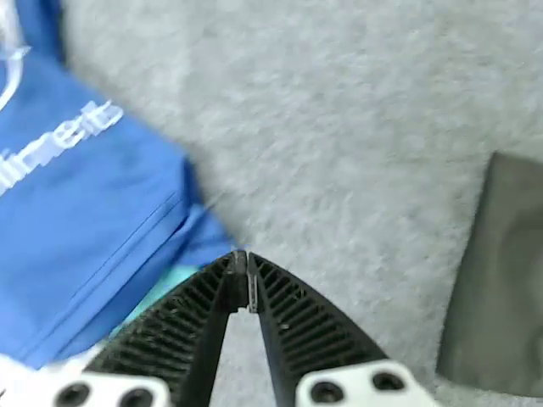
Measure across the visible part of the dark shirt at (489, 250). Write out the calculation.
True size ≈ 16.9 cm
Edges: (489, 161), (489, 390)
Size in pixels = 390 − 161 = 229 px
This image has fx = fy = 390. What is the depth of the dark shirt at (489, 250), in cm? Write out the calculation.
Depth = focal length × true size / size in pixels = 390 × 16.9 / 229 = 28.8 cm
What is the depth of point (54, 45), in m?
0.257
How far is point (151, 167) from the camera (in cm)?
24.3
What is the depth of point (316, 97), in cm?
26.7
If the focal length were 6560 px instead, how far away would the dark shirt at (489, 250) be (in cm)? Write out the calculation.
Depth = focal length × true size / size in pixels = 6560 × 16.9 / 229 = 484.1 cm
